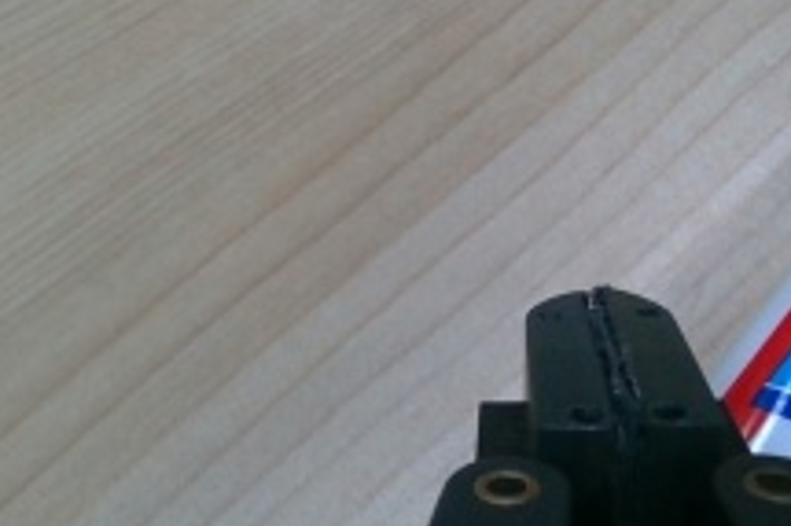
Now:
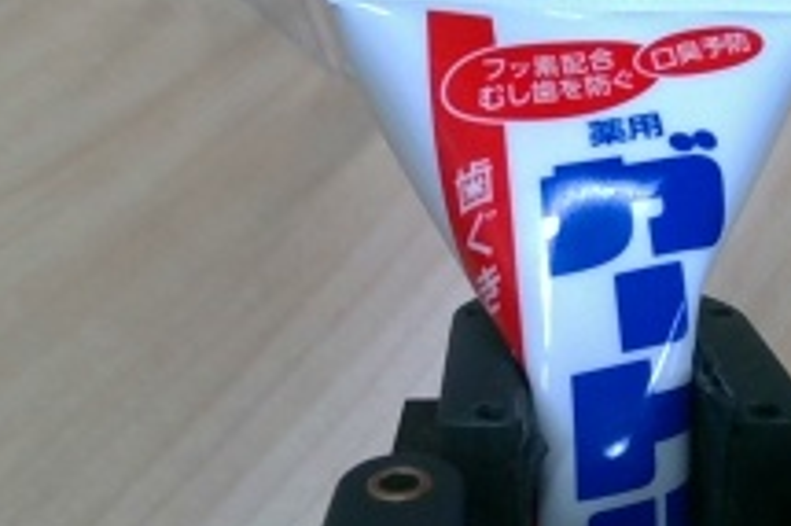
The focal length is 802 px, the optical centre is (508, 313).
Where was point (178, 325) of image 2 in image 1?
[306, 58]
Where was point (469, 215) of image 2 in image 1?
moved
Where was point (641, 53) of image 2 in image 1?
moved
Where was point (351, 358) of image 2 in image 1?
[536, 117]
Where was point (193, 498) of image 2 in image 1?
[304, 274]
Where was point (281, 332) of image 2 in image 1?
[442, 77]
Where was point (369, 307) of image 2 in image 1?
[565, 55]
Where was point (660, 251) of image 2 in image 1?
moved
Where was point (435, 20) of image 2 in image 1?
moved
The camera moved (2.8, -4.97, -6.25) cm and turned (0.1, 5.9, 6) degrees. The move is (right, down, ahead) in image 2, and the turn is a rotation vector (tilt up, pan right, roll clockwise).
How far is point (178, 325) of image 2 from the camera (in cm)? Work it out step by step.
Match in image 1: (306, 58)
Lens distortion: small
Without the rotation = (306, 58) rotated by (-0.1, -5.9, -6) degrees = (189, 79)
Disparity in y = 79 − 325 = -246 px
Pixels from centre = 79 − 313 = -234 px
Depth = (focal length × move down − pixels from centre × move ahead) ÷ disparity = (802 × (-4.97) − (-234) × (-6.25)) ÷ (-246) = (-3985.94 − 1462.5) ÷ (-246) = -5448.44 ÷ (-246) = 22.1 cm
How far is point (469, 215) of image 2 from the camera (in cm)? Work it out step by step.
Match in image 1: it moved, so can't triangulate
Depth by eye ≈ 8.6 cm
